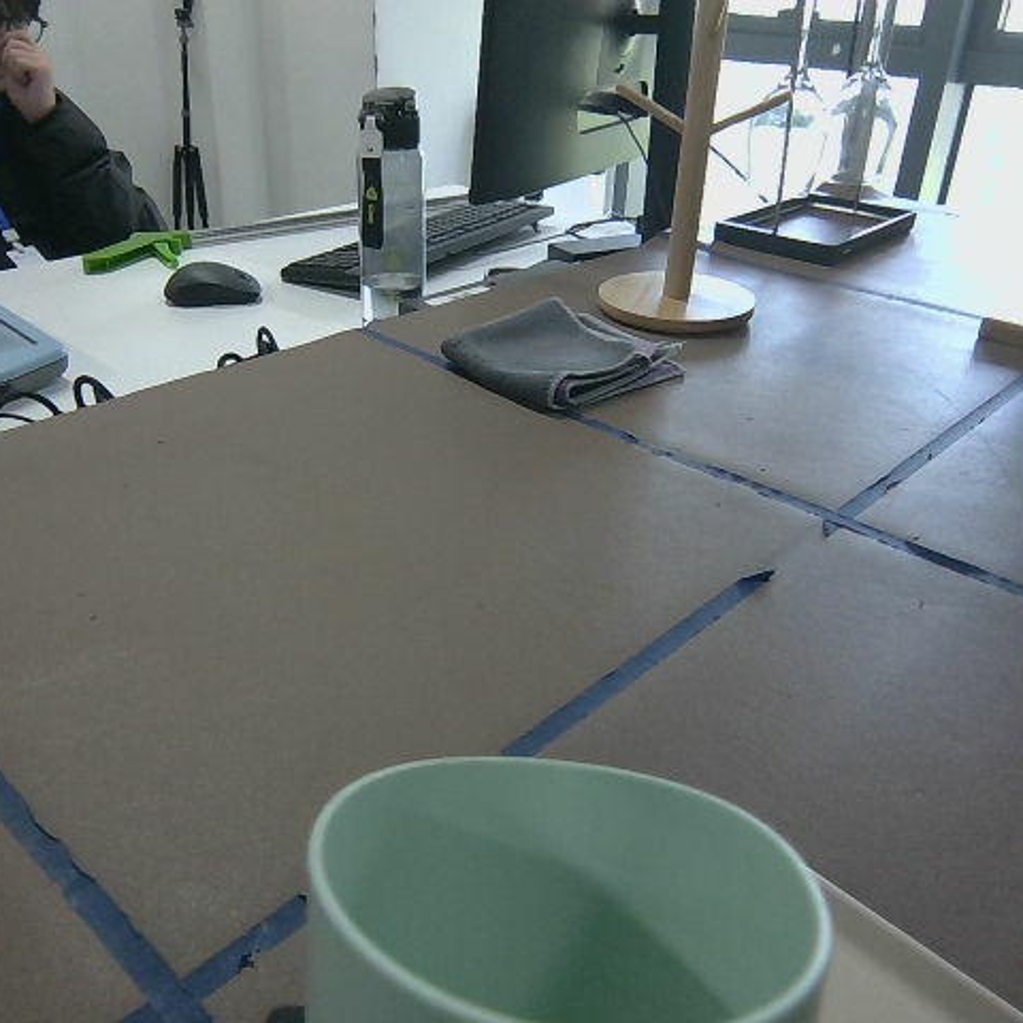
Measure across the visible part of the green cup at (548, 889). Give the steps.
True size ≈ 7.5 cm
Edge pixels: (312, 889), (819, 889)
Size in pixels = 819 − 312 = 507 px
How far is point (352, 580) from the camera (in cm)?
46.3
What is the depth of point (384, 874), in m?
0.165
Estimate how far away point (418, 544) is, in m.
0.491
